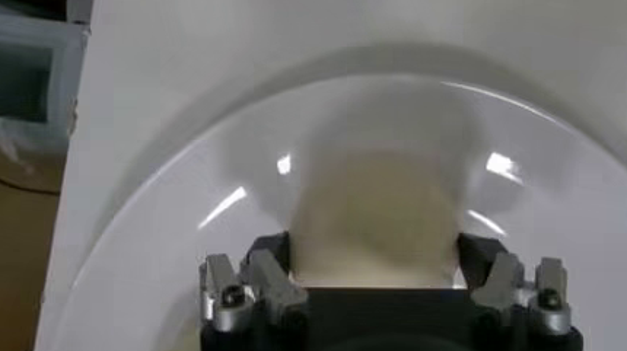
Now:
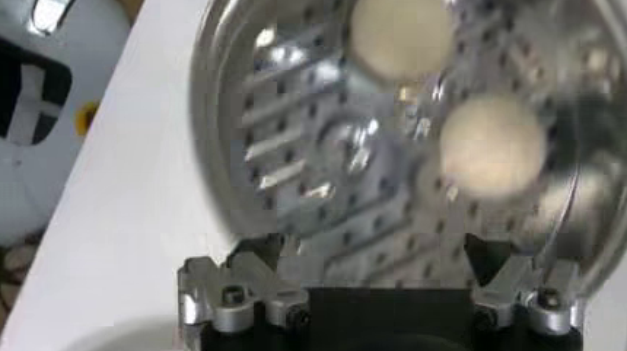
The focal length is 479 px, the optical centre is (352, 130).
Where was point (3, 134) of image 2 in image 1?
[64, 16]
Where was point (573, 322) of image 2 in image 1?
on the gripper
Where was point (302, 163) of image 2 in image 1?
out of view
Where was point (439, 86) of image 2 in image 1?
out of view
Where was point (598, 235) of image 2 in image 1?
out of view
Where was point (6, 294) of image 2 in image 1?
hidden
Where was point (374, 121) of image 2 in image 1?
out of view
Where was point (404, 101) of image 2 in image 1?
out of view
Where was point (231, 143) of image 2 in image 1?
out of view
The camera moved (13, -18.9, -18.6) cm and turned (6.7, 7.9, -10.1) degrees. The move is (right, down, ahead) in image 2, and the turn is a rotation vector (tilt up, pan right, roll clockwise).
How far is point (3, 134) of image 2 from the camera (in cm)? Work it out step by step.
Same point in image 1: (64, 16)
Lens distortion: small
Corrected for the turn = (64, 16) rotated by (-6.7, -7.9, 10.1) degrees = (-2, 8)
Parallax in y = 8 - 134 = -126 px
Pixels from centre = 8 - 130 = -122 px
Depth = (focal length × move down - pixels from centre × move ahead) / parallax = (479 × (-18.9) - (-122) × (-18.6)) / (-126) = (-9053.1 - 2269.2) / (-126) = -11322.3 / (-126) = 89.9 cm
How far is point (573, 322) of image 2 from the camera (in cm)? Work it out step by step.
Same point in image 1: it moves with the camera, so can't triangulate
Depth ≈ 15.0 cm
